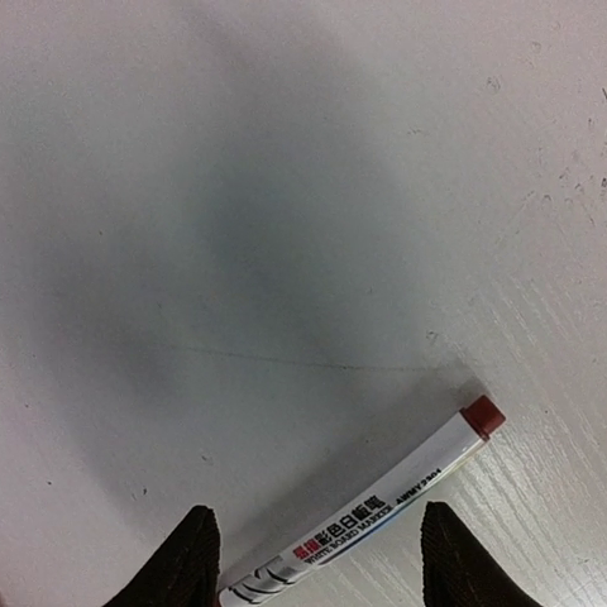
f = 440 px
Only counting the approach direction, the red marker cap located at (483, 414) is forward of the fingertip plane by 20 millimetres.
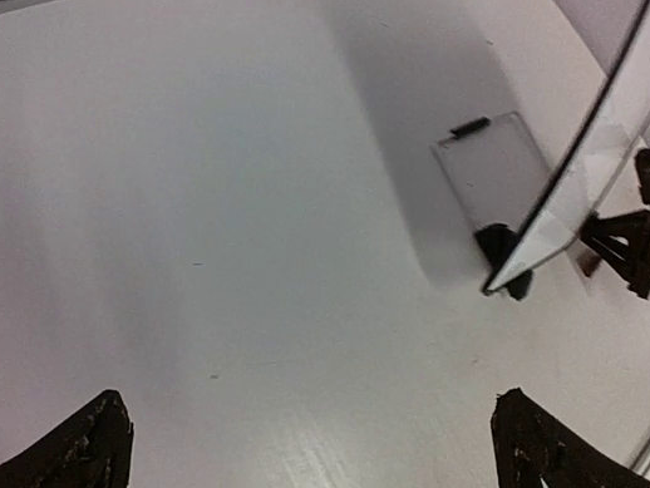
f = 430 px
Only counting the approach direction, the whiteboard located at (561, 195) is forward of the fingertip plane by 185 millimetres.
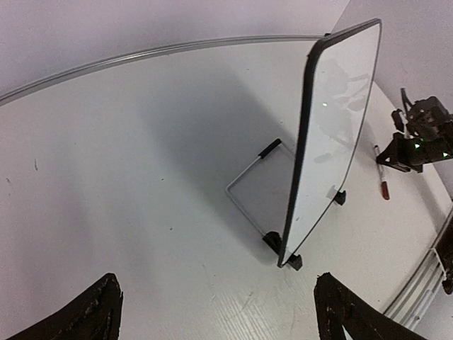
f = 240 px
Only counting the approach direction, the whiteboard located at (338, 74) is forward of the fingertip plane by 103 millimetres.
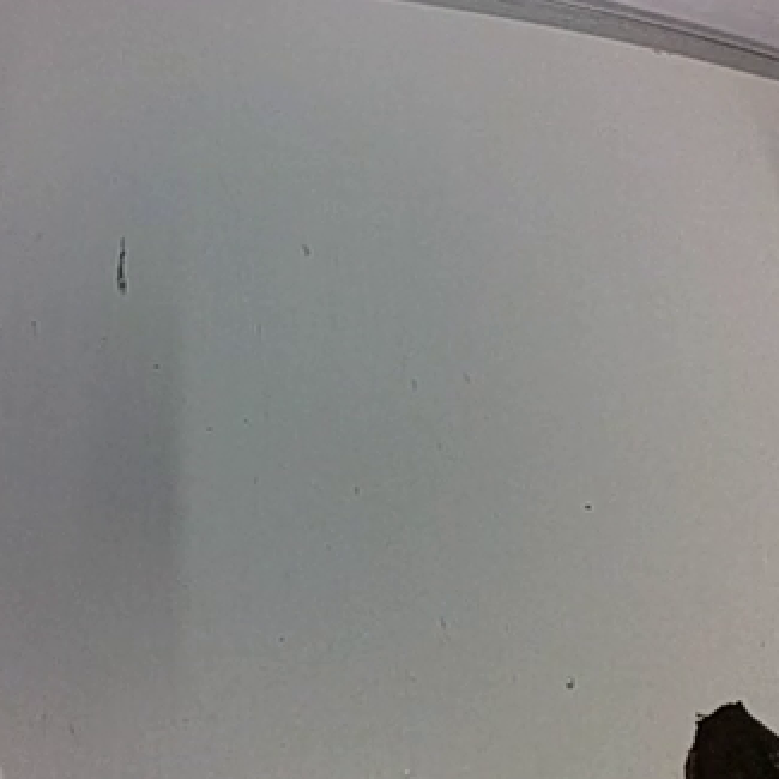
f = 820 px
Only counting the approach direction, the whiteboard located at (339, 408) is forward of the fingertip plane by 236 millimetres.
